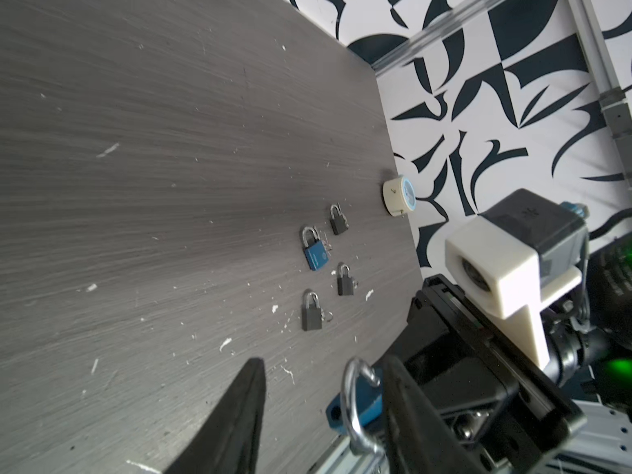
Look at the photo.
fingertips → the padlock at (x=317, y=255) ... 332 millimeters
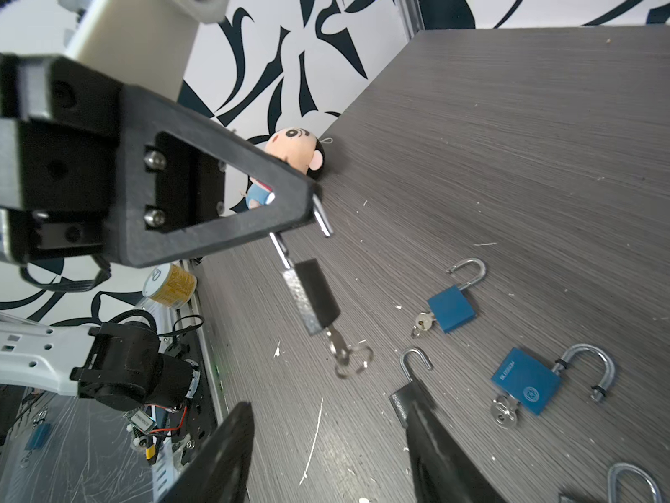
fingertips → the padlock at (x=412, y=393) ... 209 millimeters
